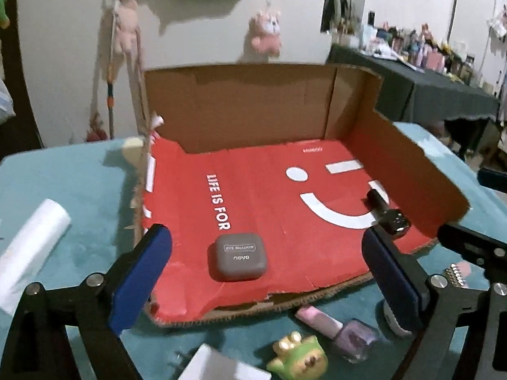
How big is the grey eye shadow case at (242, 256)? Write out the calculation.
True size ~ 4.7 cm
Edges: (215, 258), (266, 255)
Size in pixels = sqrt((266 - 215)**2 + (258 - 255)**2) = 51 px
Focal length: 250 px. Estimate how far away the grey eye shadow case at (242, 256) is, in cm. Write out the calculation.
Distance = focal length * true size / size in pixels = 250 * 4.7 / 51 = 23.0 cm
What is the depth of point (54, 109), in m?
1.039
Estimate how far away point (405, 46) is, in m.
1.316
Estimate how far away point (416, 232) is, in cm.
27.6
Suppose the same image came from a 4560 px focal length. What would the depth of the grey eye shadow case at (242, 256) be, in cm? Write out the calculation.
Distance = focal length * true size / size in pixels = 4560 * 4.7 / 51 = 420.2 cm
